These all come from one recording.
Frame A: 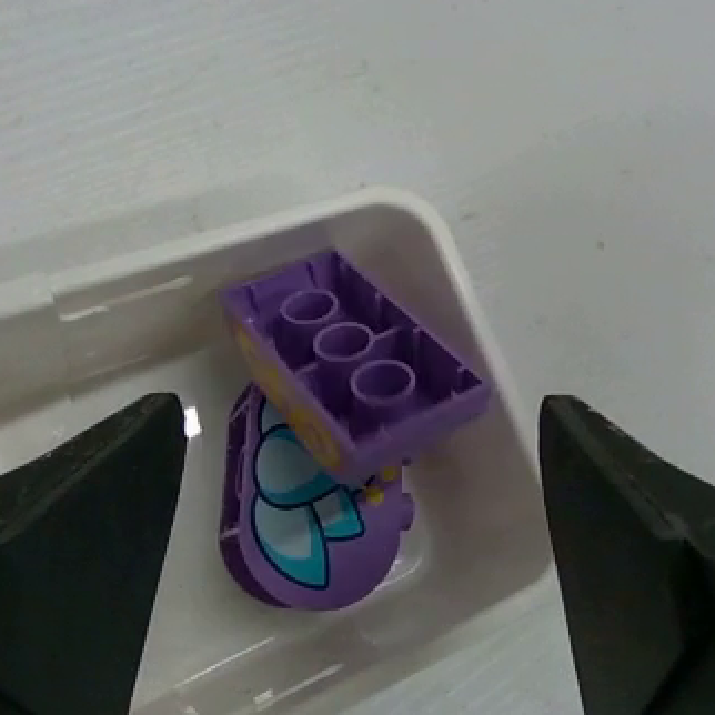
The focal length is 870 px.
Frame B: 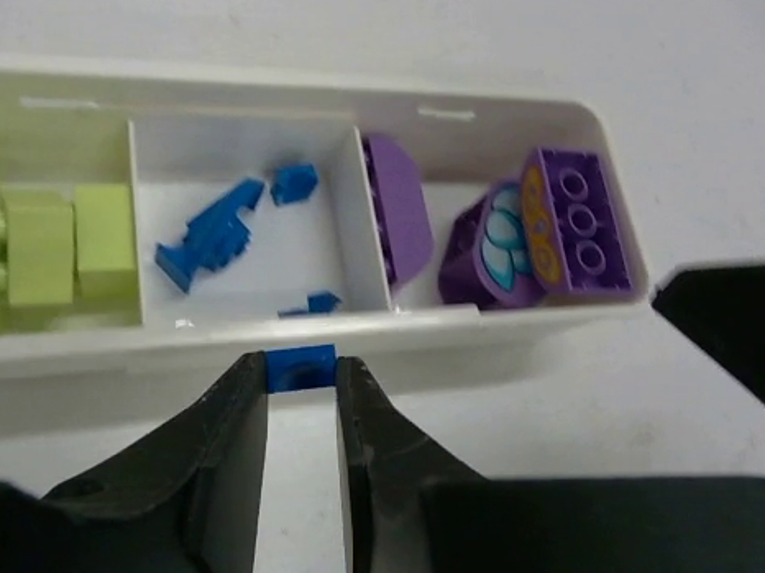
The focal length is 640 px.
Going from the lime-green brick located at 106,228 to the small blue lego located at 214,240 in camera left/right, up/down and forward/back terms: 3 centimetres right, 0 centimetres down and 2 centimetres forward.
